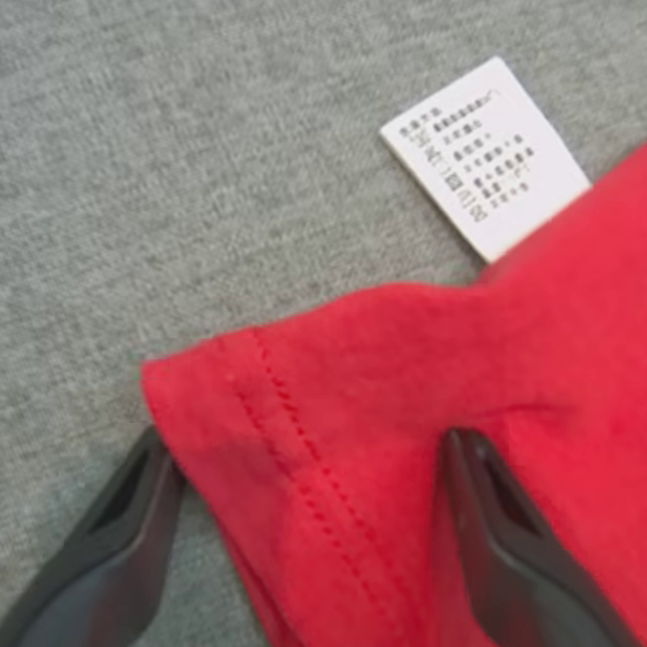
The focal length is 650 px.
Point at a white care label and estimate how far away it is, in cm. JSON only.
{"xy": [483, 153], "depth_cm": 10.9}
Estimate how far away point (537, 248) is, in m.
0.106
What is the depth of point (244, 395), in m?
0.098
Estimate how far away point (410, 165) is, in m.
0.108
